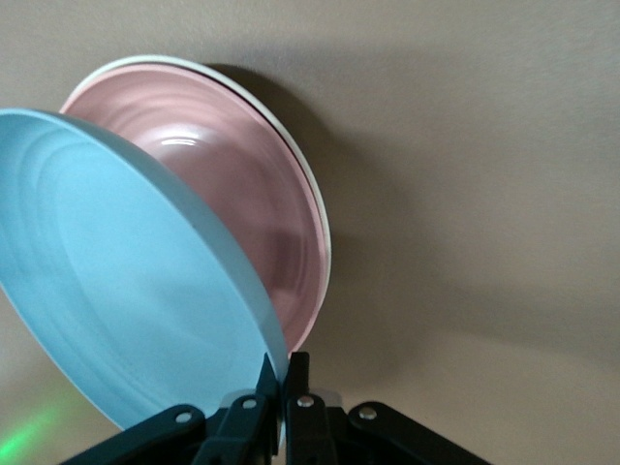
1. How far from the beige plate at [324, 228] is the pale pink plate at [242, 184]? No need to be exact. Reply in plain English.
Roughly 0.05 m.
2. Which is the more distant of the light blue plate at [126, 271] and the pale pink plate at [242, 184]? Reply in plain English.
That would be the pale pink plate.
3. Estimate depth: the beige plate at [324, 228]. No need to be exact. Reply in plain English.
The depth is 0.19 m.
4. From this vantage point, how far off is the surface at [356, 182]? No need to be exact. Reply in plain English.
Close to 0.21 m.
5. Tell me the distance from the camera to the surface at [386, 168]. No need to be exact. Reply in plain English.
It's roughly 0.20 m from the lens.
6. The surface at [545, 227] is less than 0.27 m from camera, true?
yes
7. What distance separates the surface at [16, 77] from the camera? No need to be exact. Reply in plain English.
Maybe 0.26 m.
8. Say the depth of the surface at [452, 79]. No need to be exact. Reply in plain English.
Roughly 0.17 m.
